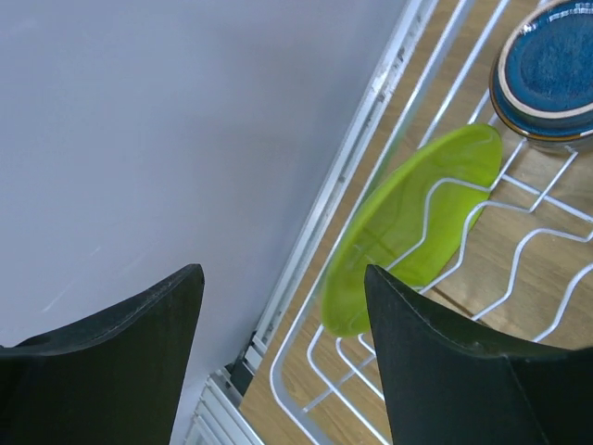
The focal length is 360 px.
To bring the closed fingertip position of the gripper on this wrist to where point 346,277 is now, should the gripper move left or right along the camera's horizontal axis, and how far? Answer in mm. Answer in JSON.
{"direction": "right", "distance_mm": 31}

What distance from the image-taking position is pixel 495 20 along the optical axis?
0.249 metres

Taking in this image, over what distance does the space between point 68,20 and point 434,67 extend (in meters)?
0.240

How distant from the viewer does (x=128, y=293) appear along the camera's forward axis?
0.279 m

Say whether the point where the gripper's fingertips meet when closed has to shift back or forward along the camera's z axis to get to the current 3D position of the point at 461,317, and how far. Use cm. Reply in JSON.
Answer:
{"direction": "back", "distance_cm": 5.9}

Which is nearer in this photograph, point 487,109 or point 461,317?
point 461,317

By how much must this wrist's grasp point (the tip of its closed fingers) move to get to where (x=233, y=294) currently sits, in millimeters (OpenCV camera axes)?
(-63, 53, 239)

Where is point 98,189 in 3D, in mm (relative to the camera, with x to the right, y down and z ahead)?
(-120, -22, 215)

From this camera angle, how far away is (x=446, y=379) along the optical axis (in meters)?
0.069

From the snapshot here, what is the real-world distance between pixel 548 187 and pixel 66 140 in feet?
0.951

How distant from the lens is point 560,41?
15.0 centimetres

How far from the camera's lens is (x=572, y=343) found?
0.237 meters

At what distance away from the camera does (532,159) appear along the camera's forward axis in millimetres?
242

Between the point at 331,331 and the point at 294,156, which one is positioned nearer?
the point at 331,331

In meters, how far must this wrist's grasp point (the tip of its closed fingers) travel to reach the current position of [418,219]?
0.098

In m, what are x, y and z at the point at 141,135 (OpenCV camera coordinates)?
(-0.094, -0.054, 0.216)

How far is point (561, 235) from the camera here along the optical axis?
0.235 meters

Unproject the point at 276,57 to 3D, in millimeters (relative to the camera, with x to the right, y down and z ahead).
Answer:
(-16, -119, 254)

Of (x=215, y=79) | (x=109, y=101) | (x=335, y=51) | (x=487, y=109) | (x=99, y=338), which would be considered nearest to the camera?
(x=99, y=338)

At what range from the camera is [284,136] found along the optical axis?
1.005 ft

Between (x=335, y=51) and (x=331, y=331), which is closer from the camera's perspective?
(x=331, y=331)

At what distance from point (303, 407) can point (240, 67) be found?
0.335 metres

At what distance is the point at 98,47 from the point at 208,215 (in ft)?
0.473

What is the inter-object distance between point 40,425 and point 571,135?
0.688ft

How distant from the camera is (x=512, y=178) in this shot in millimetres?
232

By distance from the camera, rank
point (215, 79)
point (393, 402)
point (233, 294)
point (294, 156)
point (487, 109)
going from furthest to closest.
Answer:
point (233, 294), point (294, 156), point (487, 109), point (215, 79), point (393, 402)

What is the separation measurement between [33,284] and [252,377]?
30.2cm
